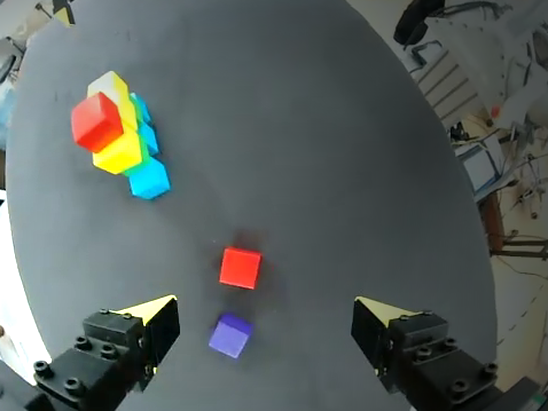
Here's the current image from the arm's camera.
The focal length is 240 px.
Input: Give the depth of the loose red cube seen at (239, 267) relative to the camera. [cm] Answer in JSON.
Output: {"result_cm": 20.1}
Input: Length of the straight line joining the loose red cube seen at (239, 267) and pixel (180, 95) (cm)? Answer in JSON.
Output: {"result_cm": 20.6}
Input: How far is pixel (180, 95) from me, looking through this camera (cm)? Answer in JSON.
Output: {"result_cm": 25.0}
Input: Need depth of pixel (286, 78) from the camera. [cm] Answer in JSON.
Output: {"result_cm": 25.3}
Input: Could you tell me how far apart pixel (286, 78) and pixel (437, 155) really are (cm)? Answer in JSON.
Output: {"result_cm": 20.6}
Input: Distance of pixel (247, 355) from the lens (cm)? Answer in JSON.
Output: {"result_cm": 21.7}
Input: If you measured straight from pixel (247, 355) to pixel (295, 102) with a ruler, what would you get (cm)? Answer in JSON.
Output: {"result_cm": 27.8}
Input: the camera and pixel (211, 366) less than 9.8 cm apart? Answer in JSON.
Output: {"result": false}
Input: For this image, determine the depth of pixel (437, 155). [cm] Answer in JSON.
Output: {"result_cm": 24.5}
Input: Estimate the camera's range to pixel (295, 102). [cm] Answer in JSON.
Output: {"result_cm": 24.9}
